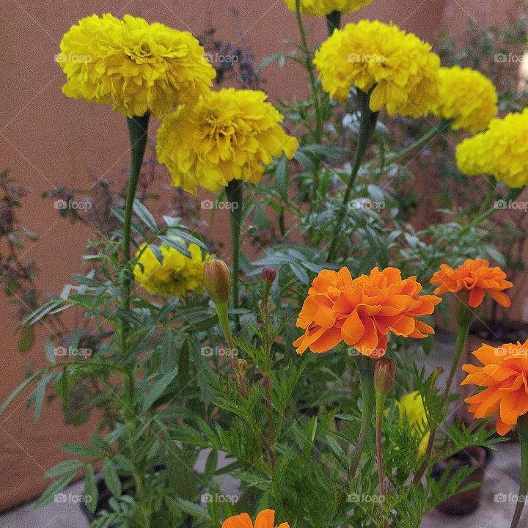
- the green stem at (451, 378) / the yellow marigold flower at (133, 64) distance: 25.6 cm
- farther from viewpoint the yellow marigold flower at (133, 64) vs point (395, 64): point (395, 64)
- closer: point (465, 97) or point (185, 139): point (185, 139)
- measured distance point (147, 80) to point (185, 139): 4.4 cm
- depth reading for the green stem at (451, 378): 54.0 cm
